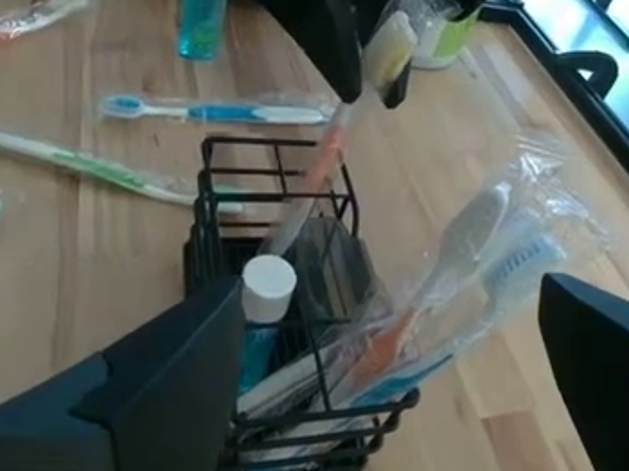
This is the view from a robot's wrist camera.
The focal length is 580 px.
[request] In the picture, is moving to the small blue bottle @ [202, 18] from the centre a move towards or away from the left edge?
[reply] towards
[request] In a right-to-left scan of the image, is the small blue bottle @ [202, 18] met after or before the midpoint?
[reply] after
